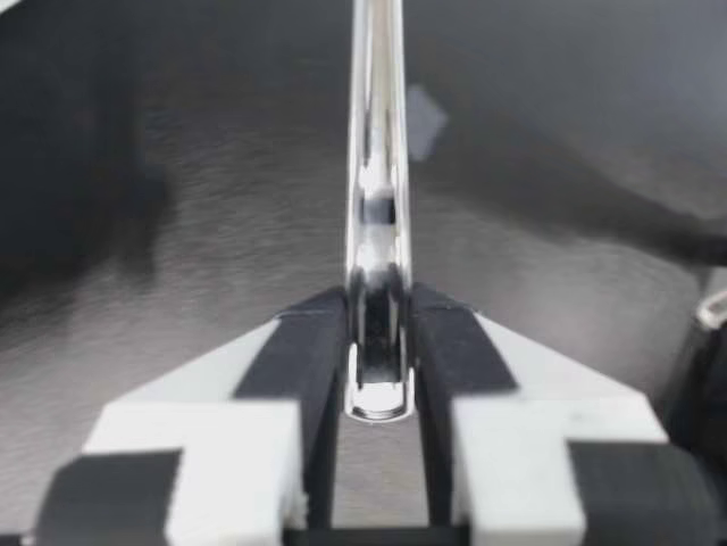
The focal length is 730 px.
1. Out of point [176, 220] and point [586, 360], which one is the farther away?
point [586, 360]
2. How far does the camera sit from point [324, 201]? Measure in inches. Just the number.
9.2
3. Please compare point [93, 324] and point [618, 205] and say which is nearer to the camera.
point [93, 324]
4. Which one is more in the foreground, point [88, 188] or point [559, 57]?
point [88, 188]
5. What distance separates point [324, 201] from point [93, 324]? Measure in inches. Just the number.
3.1
